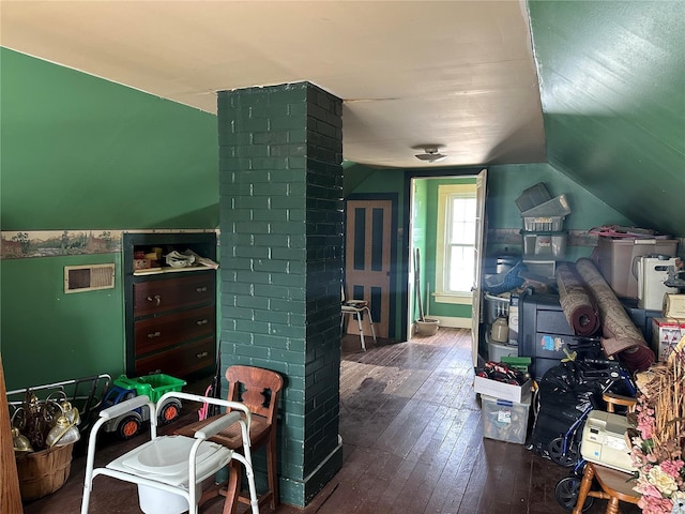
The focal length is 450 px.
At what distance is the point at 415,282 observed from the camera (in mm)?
6469

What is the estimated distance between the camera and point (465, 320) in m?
6.75

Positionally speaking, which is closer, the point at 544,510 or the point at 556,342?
the point at 544,510

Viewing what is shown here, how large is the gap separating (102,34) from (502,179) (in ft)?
14.6

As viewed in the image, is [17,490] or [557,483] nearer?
[17,490]

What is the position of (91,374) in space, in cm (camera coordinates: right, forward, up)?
(-187, 337, -87)

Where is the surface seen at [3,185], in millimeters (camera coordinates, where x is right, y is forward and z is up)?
(-1855, 2480, 390)

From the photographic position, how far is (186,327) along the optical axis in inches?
165

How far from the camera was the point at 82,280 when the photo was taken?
3.27 meters

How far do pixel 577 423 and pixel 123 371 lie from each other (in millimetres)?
3295

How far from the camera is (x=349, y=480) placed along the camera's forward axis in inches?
108

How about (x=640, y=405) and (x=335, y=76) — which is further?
(x=335, y=76)

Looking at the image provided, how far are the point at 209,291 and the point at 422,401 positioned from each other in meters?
2.26

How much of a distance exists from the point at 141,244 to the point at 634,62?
11.4 ft

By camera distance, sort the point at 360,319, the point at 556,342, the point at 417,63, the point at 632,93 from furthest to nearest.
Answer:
the point at 360,319, the point at 556,342, the point at 417,63, the point at 632,93

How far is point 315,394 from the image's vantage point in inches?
99.7

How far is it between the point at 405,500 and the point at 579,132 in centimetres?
236

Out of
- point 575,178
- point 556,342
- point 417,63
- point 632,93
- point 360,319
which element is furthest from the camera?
point 360,319

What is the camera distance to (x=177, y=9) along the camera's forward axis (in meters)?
1.53

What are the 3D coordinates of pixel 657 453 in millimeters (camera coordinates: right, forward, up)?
(1050, 1509, -654)

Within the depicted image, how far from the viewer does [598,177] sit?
3.63 m

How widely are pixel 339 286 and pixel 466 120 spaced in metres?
1.44

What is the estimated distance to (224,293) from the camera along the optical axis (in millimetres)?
2607
